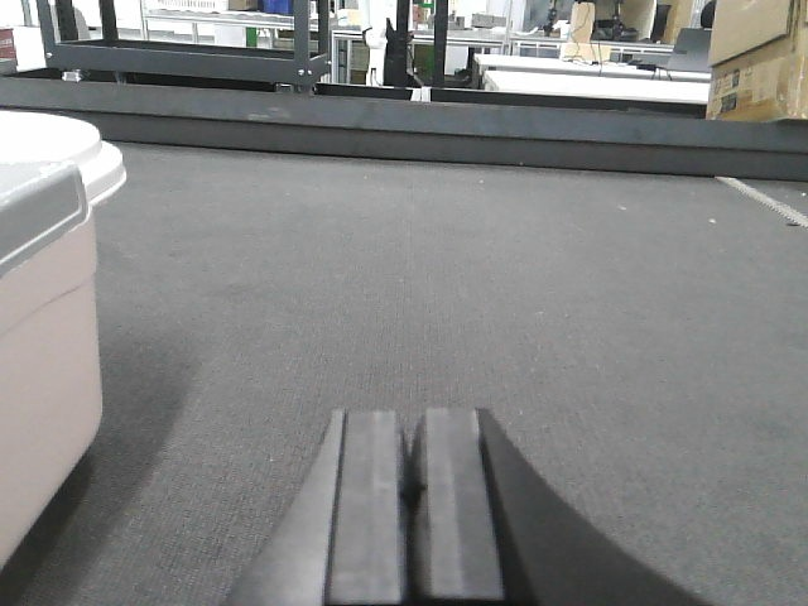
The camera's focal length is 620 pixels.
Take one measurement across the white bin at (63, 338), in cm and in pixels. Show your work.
Real span ≈ 16.7 cm
Edge pixels: (63, 118), (63, 481)
Span in pixels = 481 - 118 = 363 px
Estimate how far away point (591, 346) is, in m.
0.438
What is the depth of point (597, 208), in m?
0.727
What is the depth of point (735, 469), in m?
0.329
